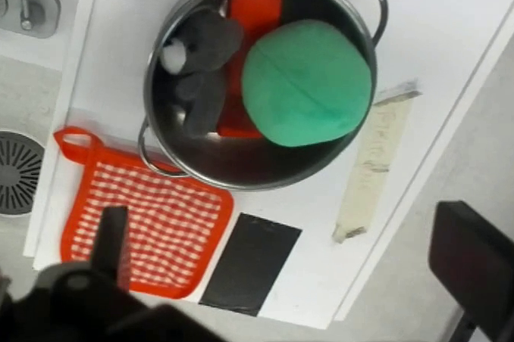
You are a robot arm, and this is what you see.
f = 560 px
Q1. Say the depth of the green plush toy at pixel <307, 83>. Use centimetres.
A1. Approx. 26.7 centimetres.

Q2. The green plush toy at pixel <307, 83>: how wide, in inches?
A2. Approx. 2.5 inches.

